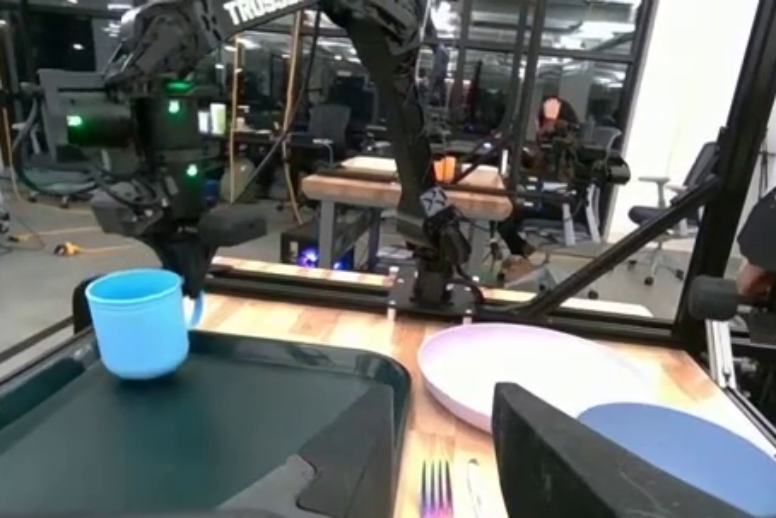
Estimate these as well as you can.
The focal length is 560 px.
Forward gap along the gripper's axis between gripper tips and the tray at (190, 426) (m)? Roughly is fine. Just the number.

0.33

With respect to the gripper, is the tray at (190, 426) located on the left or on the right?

left

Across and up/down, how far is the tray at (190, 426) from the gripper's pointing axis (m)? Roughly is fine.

0.20 to the left, 0.21 down

